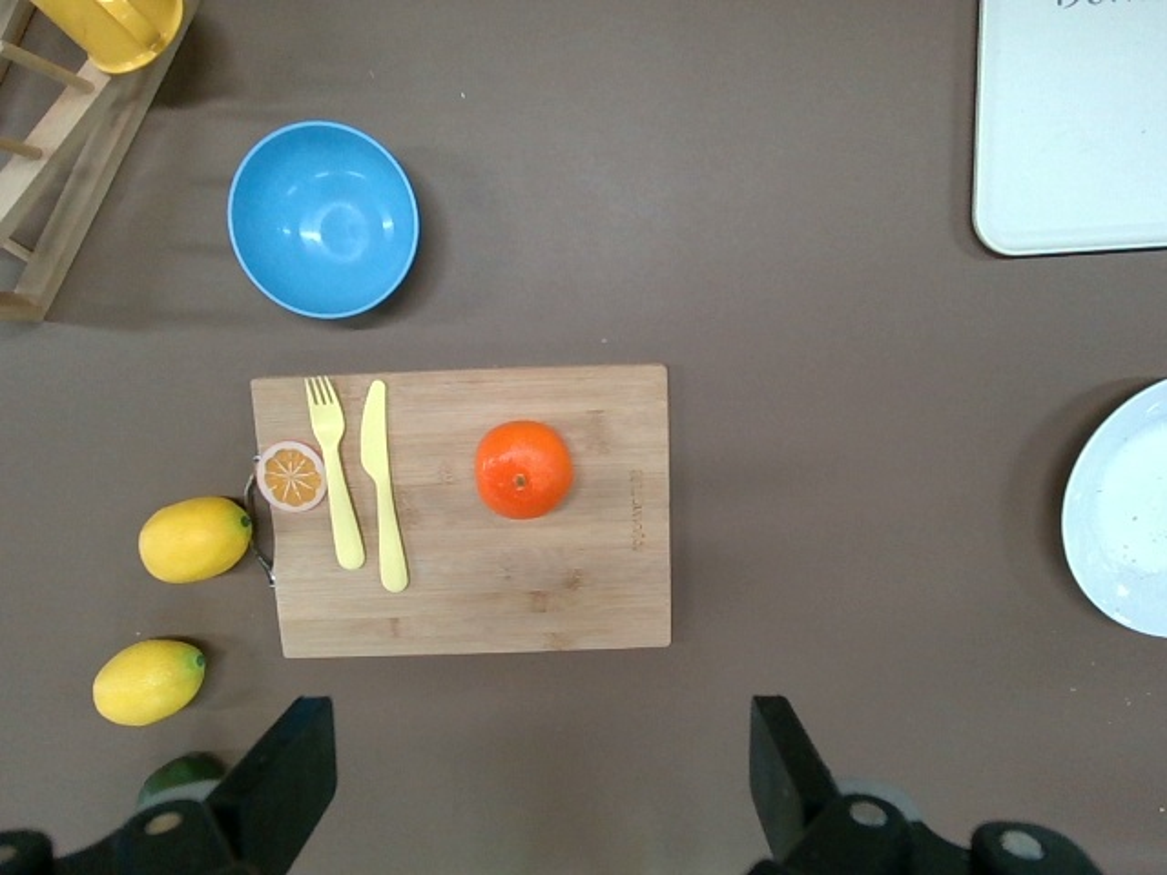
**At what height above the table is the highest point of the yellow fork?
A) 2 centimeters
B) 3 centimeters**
A)

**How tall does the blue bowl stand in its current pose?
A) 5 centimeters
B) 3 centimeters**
A)

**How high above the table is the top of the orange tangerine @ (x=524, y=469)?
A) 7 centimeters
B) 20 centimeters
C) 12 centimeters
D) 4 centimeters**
A)

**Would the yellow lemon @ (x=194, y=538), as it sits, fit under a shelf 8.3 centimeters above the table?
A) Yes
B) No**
A)

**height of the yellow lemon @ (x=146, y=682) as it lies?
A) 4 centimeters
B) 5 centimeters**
B)

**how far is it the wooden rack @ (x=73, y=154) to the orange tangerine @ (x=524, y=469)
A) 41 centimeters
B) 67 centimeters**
A)

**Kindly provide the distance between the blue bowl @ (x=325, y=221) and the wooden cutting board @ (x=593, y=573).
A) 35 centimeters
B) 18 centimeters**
A)

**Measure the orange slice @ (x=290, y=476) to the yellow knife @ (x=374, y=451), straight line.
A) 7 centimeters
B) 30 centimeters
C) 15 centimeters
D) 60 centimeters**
A)

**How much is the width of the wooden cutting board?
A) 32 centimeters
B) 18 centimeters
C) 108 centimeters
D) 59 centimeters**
A)

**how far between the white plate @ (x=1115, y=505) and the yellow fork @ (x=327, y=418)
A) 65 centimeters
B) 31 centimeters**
A)

